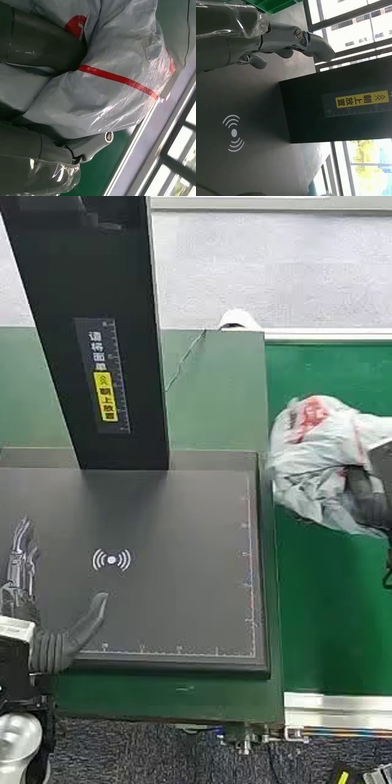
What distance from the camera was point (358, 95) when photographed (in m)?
0.342

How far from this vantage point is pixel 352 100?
1.136 feet

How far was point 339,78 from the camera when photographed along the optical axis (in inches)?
13.92

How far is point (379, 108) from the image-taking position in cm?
32.8

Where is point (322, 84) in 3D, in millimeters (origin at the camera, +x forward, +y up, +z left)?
(369, 28, -59)

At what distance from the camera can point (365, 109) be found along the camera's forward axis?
0.338 metres

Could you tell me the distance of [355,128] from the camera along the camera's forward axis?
1.144 ft

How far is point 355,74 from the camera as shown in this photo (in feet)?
1.118

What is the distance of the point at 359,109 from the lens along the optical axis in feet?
1.125

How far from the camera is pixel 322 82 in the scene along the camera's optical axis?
0.369 m

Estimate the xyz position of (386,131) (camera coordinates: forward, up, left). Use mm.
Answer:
(327, -62, -170)
